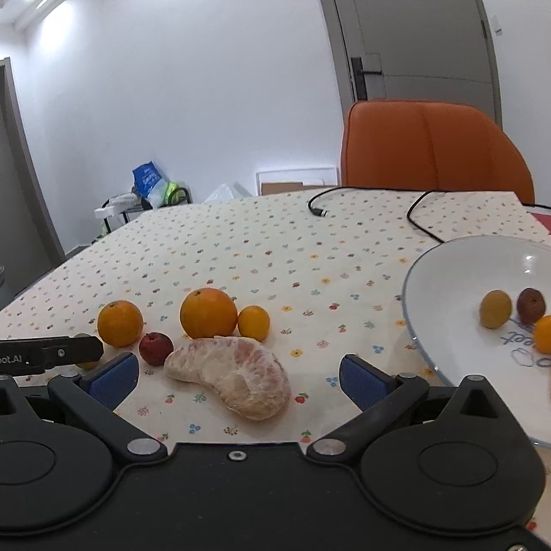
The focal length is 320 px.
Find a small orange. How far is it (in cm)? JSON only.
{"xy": [253, 320], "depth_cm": 21.9}
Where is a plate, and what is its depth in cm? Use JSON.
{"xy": [446, 285], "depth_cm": 19.6}
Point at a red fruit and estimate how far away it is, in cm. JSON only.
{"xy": [156, 347], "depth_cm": 21.8}
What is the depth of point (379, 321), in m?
0.216
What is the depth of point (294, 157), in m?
1.657
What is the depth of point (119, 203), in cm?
199.6
